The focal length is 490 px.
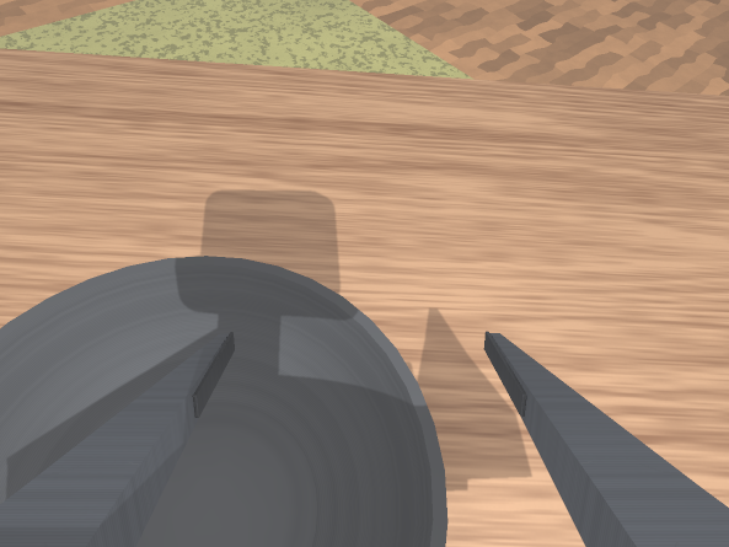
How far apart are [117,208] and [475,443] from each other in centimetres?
16.2

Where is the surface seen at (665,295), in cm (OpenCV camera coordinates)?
(11.5, 0.8, 18.9)

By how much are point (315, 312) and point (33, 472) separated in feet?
0.266

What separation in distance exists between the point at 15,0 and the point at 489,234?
8.070 feet

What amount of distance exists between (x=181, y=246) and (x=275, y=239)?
0.118 feet

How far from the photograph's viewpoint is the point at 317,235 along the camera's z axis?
19.5cm

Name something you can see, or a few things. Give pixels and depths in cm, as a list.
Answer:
- bowl (267,439): 14.2 cm

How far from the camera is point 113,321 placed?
0.133 meters

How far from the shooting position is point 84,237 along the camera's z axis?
0.186 m

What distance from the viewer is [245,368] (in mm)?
146

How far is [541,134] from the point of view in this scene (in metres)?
0.244

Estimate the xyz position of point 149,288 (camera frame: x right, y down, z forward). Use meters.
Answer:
(-0.059, 0.004, 0.133)

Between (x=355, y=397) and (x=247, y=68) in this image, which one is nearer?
(x=355, y=397)

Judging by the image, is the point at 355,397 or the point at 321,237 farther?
the point at 321,237

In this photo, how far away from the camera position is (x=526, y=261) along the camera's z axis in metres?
0.195

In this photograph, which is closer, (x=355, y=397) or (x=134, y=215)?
(x=355, y=397)

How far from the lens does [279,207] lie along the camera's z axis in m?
0.203

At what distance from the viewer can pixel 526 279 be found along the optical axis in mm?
189
